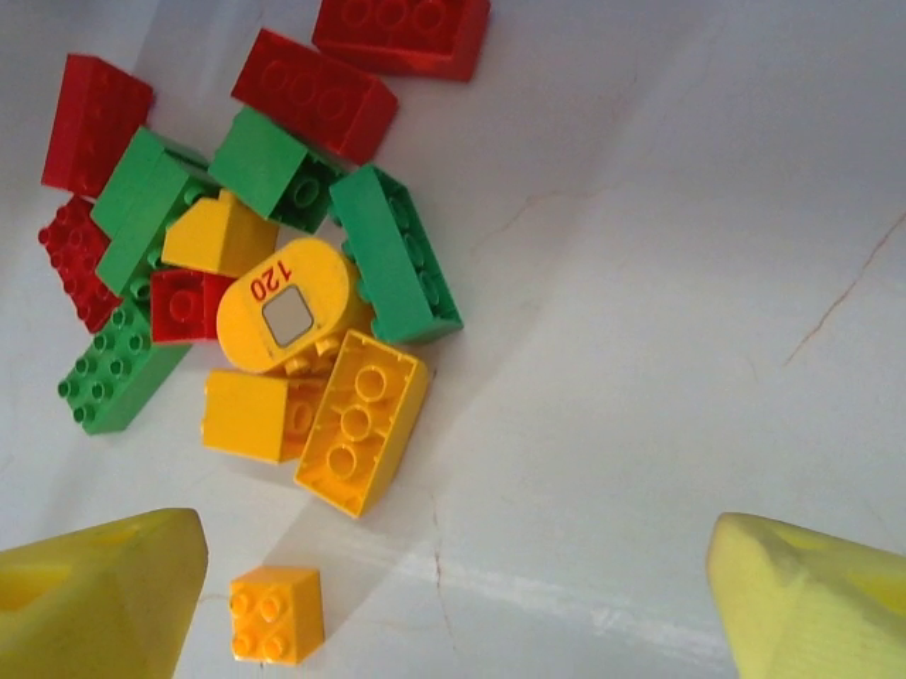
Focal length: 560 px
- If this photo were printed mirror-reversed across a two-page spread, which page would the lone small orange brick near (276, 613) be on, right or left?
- Right.
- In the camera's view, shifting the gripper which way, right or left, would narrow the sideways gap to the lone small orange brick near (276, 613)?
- Left.
